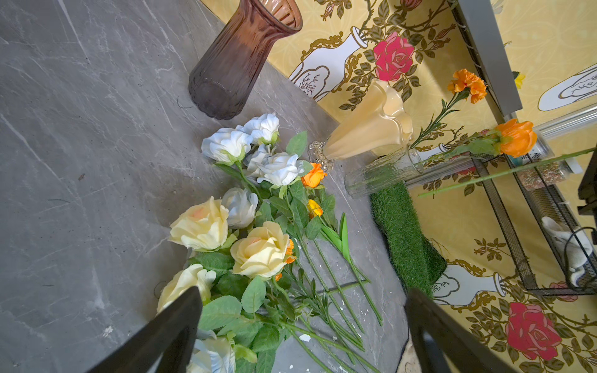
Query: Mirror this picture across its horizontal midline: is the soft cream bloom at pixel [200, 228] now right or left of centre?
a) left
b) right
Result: a
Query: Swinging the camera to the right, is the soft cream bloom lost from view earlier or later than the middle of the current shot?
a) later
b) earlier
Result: b
